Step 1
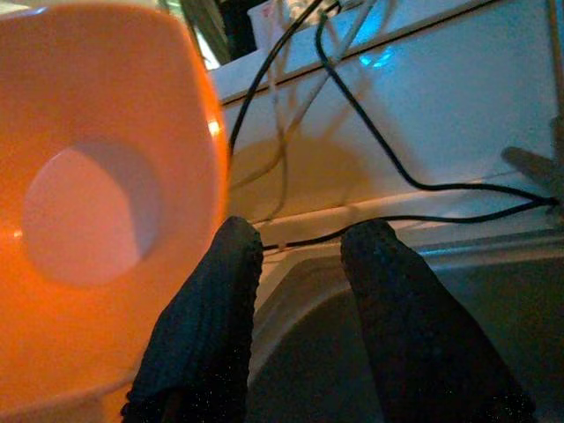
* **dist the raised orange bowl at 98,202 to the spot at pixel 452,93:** 12.7 inches
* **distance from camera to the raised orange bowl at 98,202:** 8.0 inches
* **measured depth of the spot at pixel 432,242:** 13.3 inches
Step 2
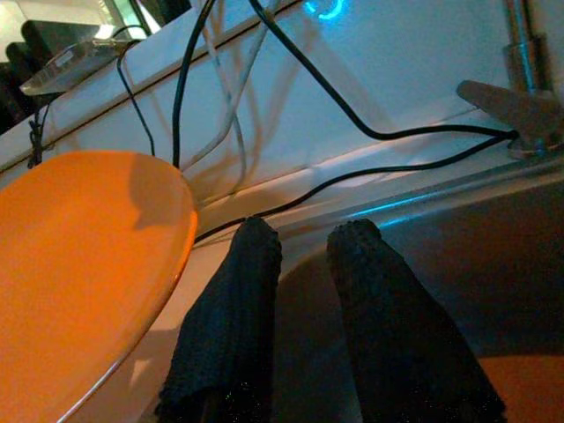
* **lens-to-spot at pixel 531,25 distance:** 9.9 inches
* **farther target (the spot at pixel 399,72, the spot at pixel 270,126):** the spot at pixel 270,126
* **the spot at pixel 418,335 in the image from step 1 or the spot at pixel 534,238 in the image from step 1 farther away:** the spot at pixel 534,238 in the image from step 1
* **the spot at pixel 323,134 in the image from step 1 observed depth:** 15.8 inches
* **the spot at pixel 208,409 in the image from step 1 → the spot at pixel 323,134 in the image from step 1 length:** 14.5 inches
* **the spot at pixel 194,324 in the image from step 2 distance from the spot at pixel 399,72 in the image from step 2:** 13.1 inches
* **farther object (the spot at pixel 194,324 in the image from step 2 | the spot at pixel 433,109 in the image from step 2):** the spot at pixel 433,109 in the image from step 2
